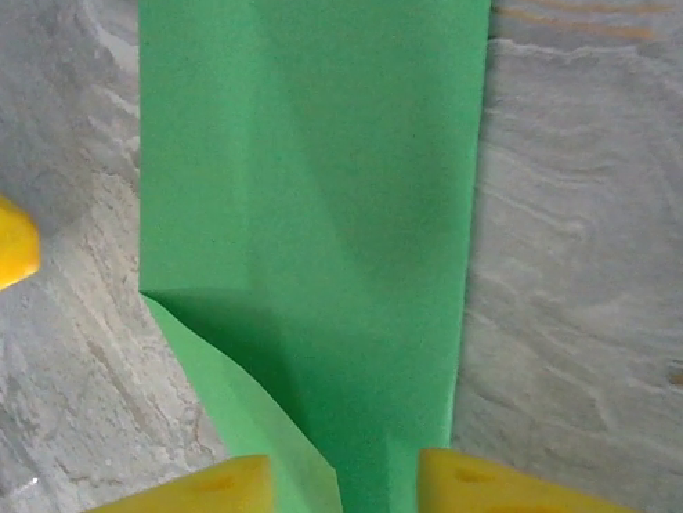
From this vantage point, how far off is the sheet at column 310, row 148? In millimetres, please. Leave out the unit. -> 117
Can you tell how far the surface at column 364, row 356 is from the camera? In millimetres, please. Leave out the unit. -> 112
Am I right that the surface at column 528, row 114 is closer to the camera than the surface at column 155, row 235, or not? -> yes
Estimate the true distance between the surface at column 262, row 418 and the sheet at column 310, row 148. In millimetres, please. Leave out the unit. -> 66
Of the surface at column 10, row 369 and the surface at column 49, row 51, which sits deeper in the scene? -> surface at column 10, row 369
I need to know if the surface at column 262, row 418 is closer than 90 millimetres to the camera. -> no
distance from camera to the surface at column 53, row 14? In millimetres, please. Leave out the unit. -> 175
